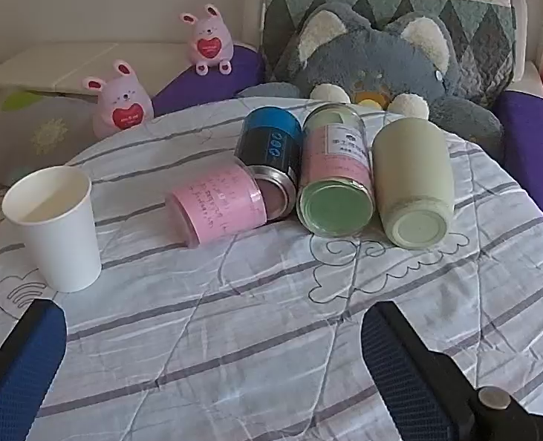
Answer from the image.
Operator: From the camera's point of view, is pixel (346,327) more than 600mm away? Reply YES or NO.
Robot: NO.
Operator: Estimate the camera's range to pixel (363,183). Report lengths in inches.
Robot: 14.8
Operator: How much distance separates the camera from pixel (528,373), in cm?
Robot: 28.6
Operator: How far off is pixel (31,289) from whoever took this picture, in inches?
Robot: 14.0
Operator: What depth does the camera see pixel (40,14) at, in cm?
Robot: 160.8
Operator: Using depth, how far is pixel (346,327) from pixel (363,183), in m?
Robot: 0.120
